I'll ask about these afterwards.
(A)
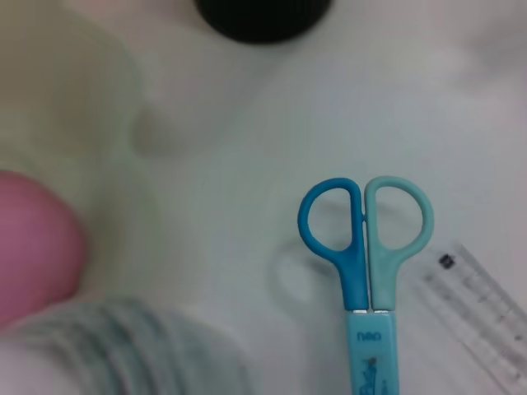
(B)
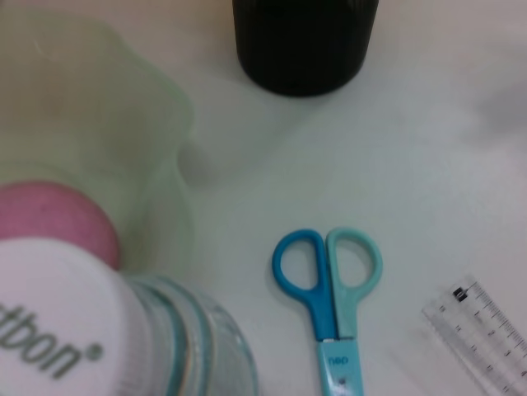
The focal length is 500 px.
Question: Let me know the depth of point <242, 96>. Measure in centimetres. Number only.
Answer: 29.3

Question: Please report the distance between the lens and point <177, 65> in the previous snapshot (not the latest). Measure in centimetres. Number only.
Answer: 25.9

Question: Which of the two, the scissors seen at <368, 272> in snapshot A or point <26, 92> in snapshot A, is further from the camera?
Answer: point <26, 92> in snapshot A

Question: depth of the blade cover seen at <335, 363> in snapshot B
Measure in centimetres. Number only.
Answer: 22.6

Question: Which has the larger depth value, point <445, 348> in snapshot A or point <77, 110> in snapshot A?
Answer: point <77, 110> in snapshot A

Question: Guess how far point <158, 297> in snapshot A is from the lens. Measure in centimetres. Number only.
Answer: 22.6

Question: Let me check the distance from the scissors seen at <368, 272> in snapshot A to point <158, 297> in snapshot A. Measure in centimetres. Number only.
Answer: 9.4

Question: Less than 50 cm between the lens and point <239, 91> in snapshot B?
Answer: Yes.

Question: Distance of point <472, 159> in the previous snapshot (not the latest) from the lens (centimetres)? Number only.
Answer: 24.0

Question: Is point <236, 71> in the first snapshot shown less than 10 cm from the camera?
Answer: No.

